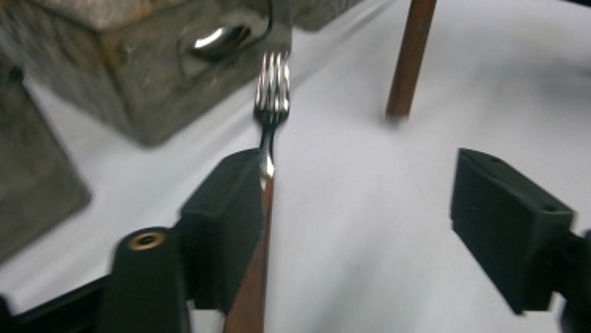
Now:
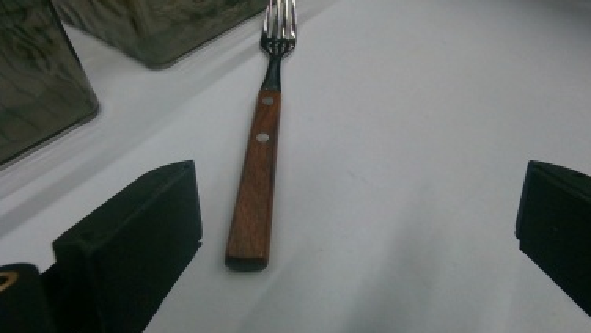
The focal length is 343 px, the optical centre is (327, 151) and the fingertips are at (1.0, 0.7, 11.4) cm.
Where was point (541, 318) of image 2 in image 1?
out of view
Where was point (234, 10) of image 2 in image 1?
[229, 78]
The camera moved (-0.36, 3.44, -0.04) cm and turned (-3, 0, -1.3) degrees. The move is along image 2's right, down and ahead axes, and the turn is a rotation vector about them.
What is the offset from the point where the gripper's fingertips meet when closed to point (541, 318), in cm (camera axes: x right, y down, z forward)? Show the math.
In image 1: out of view, so can't triangulate
Depth ≈ 13.1 cm
Right of the camera ≈ 8.3 cm
Down from the camera ≈ 6.5 cm
Offset = (right, down, depth) − fingertips = (8.3, 6.5, 13.1) − (1.0, 0.7, 11.4) = (7.3, 5.8, 1.7) cm
Would the fingertips close on that exact spot? no
